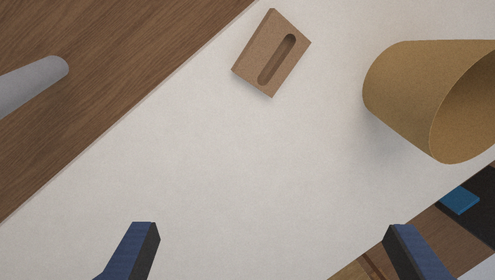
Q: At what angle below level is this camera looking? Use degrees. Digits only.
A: 57
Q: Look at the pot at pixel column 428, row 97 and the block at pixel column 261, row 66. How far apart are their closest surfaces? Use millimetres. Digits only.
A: 153
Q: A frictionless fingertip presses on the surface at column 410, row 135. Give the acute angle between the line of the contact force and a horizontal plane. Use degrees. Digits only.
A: 6
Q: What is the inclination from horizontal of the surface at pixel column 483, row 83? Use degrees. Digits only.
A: 84
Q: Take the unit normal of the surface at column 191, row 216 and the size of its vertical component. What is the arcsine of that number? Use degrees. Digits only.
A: 90
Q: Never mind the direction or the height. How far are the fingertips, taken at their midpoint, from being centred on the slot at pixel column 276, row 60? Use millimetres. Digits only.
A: 128
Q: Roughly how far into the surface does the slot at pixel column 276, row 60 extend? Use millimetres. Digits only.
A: 20
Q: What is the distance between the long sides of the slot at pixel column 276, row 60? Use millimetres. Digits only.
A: 22
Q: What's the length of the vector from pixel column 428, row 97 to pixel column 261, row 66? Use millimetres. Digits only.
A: 253
